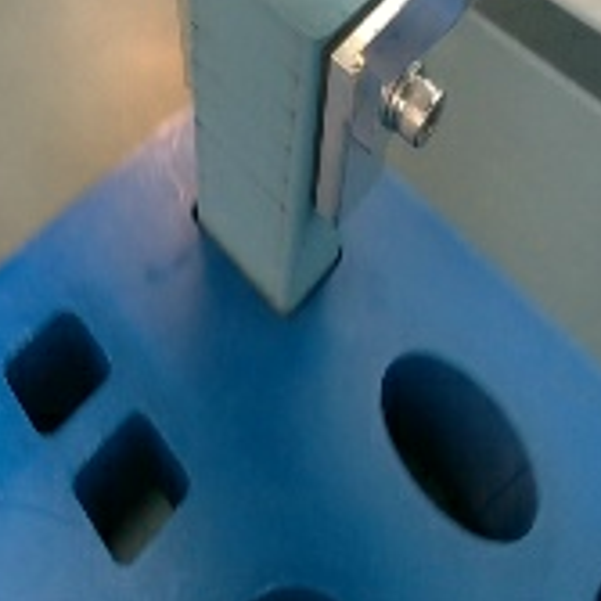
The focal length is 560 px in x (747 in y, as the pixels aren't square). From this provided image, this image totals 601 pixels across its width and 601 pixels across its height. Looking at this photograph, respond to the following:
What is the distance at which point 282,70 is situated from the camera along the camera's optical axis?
0.361ft

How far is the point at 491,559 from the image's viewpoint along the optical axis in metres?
0.14

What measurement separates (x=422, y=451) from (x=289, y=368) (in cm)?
6.2

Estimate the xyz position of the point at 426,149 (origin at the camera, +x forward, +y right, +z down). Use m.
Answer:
(0.267, 0.059, -0.054)

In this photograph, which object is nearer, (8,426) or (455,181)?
(8,426)

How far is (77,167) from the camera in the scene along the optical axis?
236 mm

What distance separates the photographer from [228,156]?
0.14 meters

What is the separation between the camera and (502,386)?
16.3 cm

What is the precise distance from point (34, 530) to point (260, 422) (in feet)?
0.19

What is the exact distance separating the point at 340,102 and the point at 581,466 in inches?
4.02

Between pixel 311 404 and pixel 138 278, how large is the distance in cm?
5.7

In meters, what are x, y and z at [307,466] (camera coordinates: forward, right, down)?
(0.146, 0.002, 0.031)

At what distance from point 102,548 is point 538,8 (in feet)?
0.94

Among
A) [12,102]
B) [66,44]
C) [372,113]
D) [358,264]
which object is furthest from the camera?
[66,44]

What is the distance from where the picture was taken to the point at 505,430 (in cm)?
16.2

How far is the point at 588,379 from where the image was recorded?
16.8 cm

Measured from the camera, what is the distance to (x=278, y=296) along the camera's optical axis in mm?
158

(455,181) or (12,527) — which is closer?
(12,527)

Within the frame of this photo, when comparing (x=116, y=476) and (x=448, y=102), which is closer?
(x=116, y=476)

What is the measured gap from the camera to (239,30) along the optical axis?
0.11 m

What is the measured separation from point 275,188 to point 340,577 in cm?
7.0

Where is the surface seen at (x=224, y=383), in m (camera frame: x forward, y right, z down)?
(0.152, -0.021, 0.017)

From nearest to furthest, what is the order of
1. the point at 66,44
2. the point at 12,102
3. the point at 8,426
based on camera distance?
1. the point at 8,426
2. the point at 12,102
3. the point at 66,44
